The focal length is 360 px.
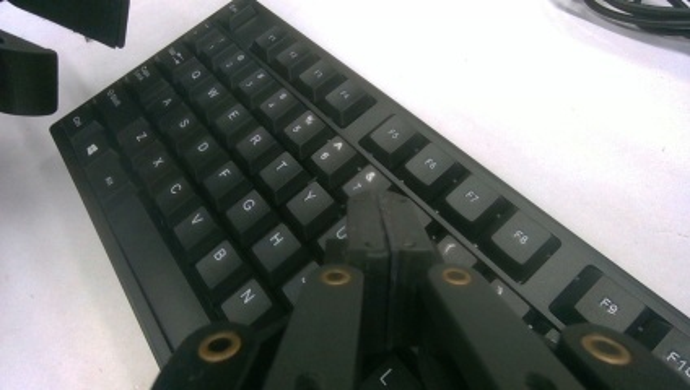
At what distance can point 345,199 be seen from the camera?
12.7cm

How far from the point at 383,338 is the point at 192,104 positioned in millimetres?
141

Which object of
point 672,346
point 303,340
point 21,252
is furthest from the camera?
point 21,252

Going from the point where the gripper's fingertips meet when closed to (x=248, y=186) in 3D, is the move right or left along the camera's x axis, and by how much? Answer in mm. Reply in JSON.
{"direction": "left", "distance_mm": 46}

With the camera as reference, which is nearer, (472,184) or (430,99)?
(472,184)

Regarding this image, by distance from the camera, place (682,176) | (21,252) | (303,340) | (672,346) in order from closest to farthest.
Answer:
(303,340), (672,346), (682,176), (21,252)

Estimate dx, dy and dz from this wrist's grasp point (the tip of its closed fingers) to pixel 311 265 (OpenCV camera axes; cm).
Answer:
(-2.0, 1.7, 0.4)

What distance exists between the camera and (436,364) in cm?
6.6

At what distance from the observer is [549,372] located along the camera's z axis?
0.04 metres

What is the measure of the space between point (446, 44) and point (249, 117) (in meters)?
0.11

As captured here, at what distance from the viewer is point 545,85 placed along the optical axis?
16.2 centimetres

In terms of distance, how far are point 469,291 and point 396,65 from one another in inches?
5.78

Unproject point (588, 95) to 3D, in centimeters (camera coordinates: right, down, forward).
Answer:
(10.8, -4.5, 15.6)

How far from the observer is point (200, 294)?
0.12 m

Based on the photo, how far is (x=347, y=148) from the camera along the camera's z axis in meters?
0.14

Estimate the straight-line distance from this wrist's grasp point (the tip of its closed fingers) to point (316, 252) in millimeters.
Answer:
24

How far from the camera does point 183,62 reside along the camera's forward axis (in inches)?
7.01

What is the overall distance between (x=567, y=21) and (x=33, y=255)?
11.12 inches

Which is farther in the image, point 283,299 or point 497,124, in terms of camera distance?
point 497,124

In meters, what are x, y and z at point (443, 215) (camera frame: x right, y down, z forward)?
(0.034, 0.007, 0.121)

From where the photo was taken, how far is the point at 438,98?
0.553 feet

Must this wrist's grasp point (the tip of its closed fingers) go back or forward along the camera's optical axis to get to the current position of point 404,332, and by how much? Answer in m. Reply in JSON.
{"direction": "back", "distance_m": 0.037}

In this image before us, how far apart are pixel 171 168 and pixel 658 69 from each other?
0.22 metres

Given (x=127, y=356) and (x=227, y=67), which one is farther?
(x=227, y=67)

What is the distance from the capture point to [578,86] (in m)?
0.16

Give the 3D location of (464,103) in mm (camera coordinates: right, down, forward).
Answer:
(56, -43, 165)

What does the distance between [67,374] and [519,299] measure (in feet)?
0.54
